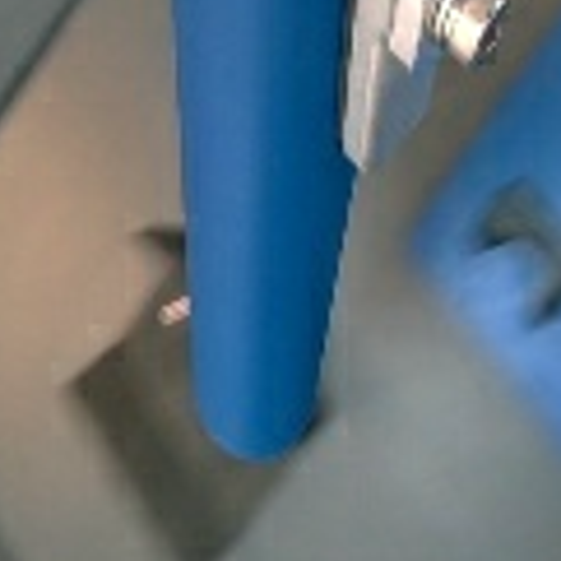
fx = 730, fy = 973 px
Q1. Distance of the surface at x=317, y=141 from camera < 0.08 metres?
(A) No
(B) Yes
A1. A

Q2. Distance of the surface at x=294, y=410 from camera < 0.1 metres?
(A) Yes
(B) No
A2. B

Q3. Distance of the surface at x=127, y=489 from camera < 0.7 metres?
(A) No
(B) Yes
A3. B

Q4. Distance of the surface at x=104, y=229 from camera < 0.25 metres?
(A) No
(B) Yes
A4. A

Q5. Distance of the surface at x=67, y=34 from camera < 0.9 metres?
(A) Yes
(B) No
A5. A

Q6. Distance of the surface at x=461, y=252 from camera < 0.61 metres?
(A) No
(B) Yes
A6. B

